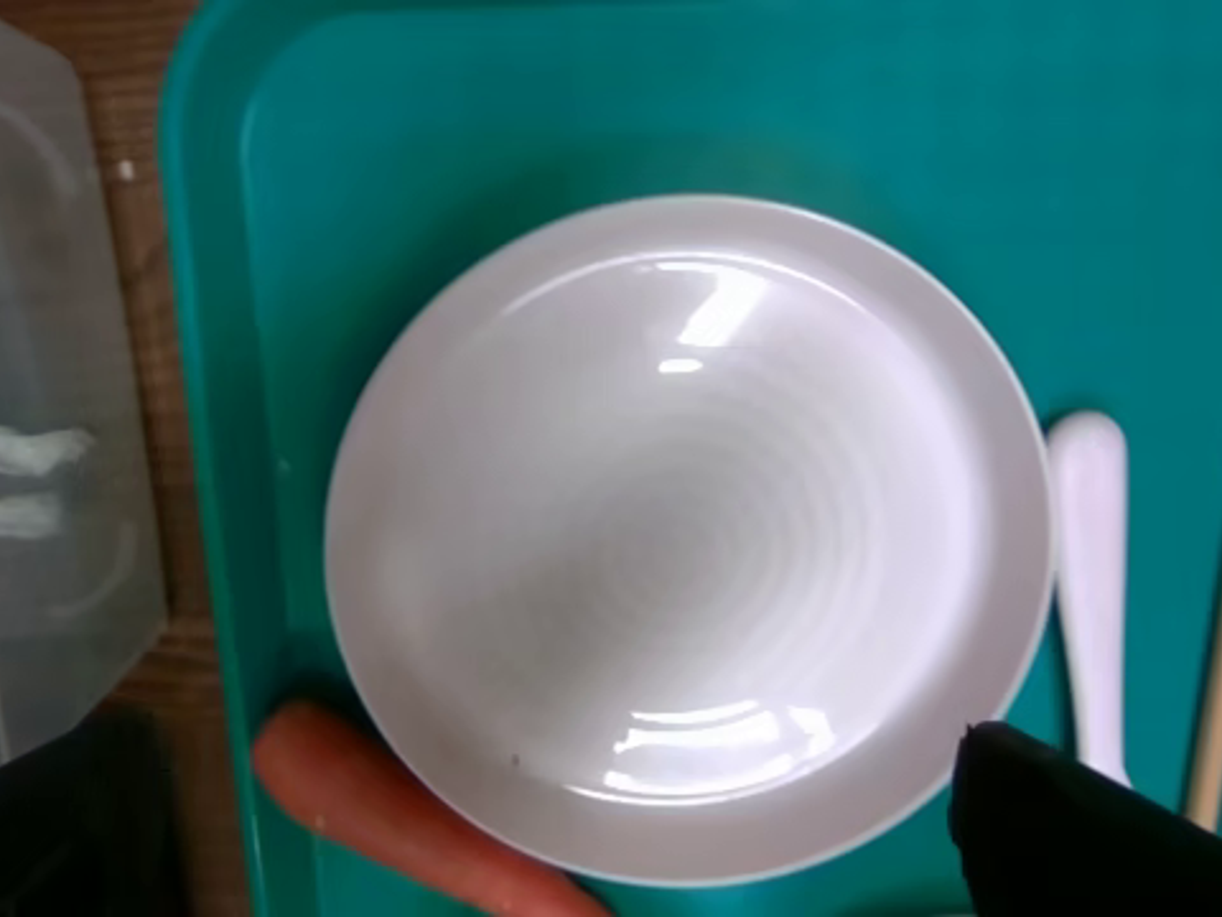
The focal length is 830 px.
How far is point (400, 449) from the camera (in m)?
0.220
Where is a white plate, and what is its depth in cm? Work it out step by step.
Position in the image: (693, 505)
Edge pixels: (327, 540), (1052, 540)
Apparent size = 1052 - 327 = 725 px
Actual size ≈ 18.4 cm
Depth = focal length · actual size / apparent size = 830 · 18.4 / 725 = 21.1 cm
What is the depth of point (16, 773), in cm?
7.4
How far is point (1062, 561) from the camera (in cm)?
22.2
